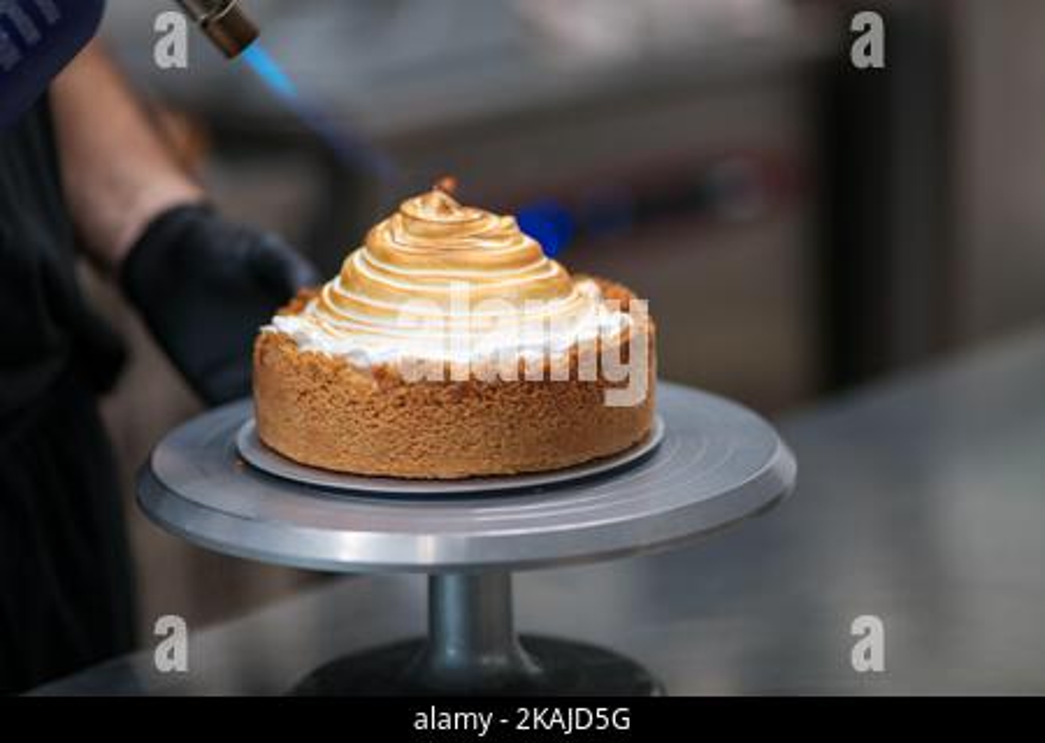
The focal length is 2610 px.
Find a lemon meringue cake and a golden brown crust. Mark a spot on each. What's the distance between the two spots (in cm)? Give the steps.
Lemon meringue cake: pixel (453, 356), depth: about 118.5 cm
Golden brown crust: pixel (435, 416), depth: about 118.3 cm
Difference in the image plane: about 2.9 cm
Depth difference = 118.5 - 118.3 = 0.2 cm
Straight-line distance = sqrt(difference in the image plane^2 + depth difference^2) = sqrt(2.9^2 + 0.2^2) = 2.9 cm
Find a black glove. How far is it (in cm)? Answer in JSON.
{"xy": [210, 293], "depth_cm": 150.6}
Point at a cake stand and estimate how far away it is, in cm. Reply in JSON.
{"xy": [474, 537], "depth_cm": 110.4}
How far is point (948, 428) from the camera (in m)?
1.772
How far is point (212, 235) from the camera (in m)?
1.509
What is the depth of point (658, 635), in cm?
139.0
